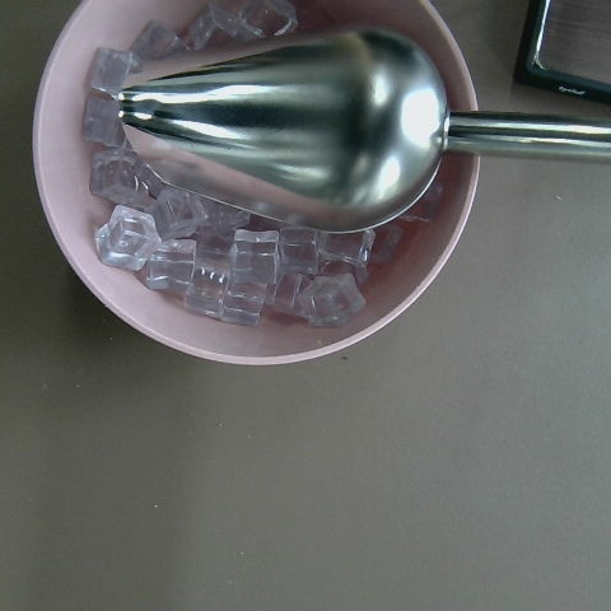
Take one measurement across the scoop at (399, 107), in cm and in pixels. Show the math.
Real size ≈ 7.3 cm
Edge pixels: (393, 33), (409, 206)
Apparent size = √((409 − 393)² + (206 − 33)²) = 174 px
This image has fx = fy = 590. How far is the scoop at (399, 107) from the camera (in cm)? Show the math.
Depth = focal length × real size / apparent size = 590 × 7.3 / 174 = 24.8 cm
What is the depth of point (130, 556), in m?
0.358
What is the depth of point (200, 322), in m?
0.303
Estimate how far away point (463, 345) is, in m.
0.363
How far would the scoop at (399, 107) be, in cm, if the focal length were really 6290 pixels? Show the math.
Depth = focal length × real size / apparent size = 6290 × 7.3 / 174 = 263.9 cm
